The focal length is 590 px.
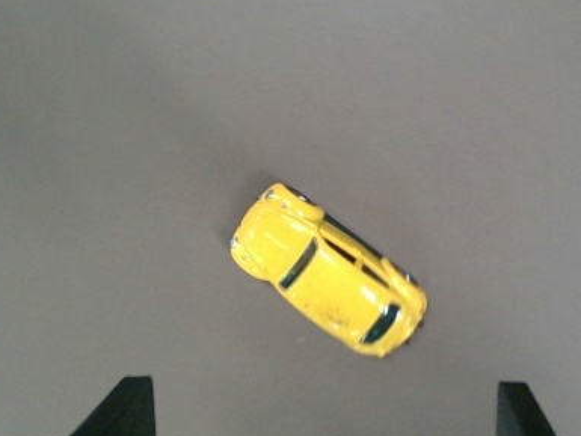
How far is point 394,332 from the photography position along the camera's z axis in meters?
0.290

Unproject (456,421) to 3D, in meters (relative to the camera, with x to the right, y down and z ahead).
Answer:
(0.092, 0.112, 0.319)

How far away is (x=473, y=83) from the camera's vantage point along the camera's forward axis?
0.291 metres

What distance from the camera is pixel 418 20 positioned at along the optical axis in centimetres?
29.1

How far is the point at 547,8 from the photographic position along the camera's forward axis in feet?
0.914

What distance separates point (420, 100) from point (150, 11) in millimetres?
150

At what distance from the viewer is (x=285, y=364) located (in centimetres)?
33.1

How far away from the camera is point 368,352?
304 millimetres

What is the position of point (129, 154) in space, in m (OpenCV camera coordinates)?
(-0.086, -0.035, 0.327)

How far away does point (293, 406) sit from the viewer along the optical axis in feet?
1.096

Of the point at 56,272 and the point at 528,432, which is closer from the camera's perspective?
the point at 528,432

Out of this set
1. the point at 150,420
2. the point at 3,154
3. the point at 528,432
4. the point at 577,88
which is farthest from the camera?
the point at 3,154

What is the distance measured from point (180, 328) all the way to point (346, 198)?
0.117 m

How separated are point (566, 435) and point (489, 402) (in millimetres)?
46

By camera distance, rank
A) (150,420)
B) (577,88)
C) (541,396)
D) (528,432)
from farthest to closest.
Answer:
(541,396) → (577,88) → (150,420) → (528,432)

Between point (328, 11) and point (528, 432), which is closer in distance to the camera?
point (528, 432)

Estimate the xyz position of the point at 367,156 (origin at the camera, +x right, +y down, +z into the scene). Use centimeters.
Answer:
(4.1, -3.3, 30.6)

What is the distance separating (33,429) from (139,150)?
17.2cm

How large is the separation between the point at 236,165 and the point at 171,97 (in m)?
0.050

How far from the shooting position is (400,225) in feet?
1.014

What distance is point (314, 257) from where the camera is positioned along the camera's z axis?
28.3 cm

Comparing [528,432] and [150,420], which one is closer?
[528,432]

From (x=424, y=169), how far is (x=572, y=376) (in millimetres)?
139
